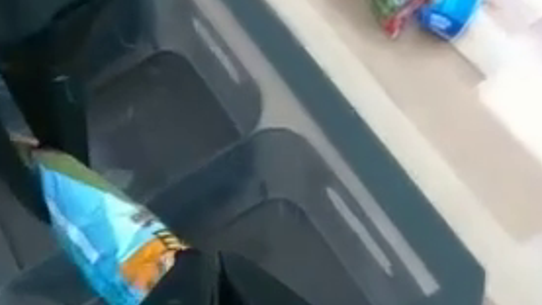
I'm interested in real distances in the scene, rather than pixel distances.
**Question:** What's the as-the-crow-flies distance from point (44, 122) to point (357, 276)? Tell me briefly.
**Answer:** About 9.3 inches, straight-line.

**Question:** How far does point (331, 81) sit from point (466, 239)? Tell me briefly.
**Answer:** approx 5.3 inches

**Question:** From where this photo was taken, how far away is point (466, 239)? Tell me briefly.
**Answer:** Roughly 15.8 inches.

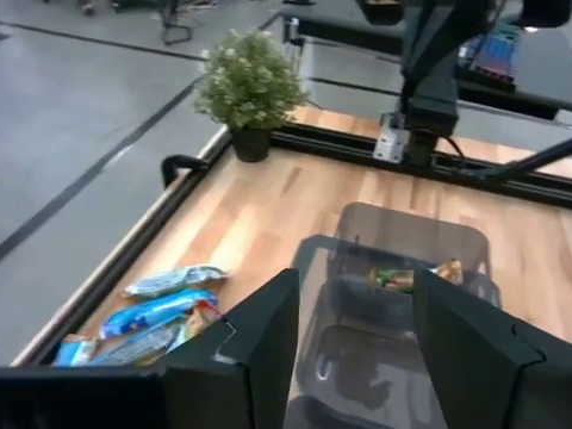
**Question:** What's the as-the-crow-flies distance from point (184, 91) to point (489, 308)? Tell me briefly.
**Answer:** About 113.7 inches, straight-line.

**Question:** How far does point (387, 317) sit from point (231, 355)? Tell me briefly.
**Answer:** approx 17.1 inches

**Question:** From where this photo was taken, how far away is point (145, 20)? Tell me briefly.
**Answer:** Roughly 144.5 inches.

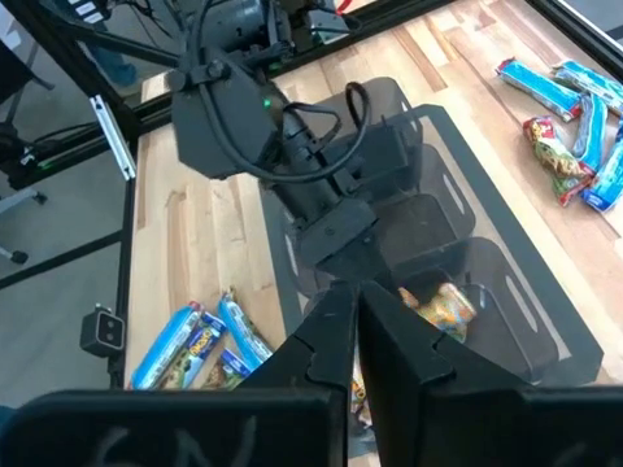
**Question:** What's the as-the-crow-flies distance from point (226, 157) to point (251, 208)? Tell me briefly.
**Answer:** About 14.4 inches, straight-line.

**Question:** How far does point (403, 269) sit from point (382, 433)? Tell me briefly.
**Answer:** approx 16.3 inches

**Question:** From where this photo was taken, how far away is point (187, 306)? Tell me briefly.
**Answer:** Roughly 21.2 inches.

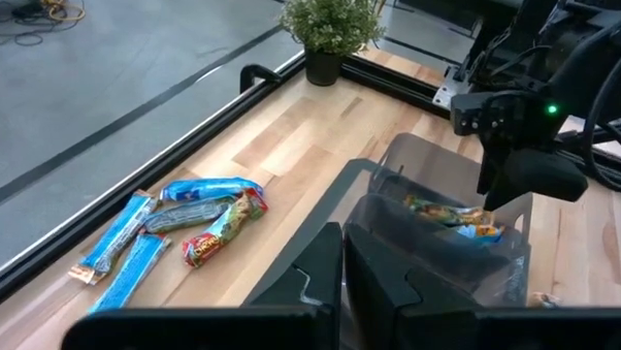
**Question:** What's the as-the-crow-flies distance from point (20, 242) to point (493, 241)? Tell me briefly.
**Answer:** About 62.8 inches, straight-line.

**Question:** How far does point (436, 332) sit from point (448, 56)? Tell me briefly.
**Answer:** approx 119.0 inches

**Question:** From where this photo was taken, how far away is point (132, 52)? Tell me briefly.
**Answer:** Roughly 88.3 inches.

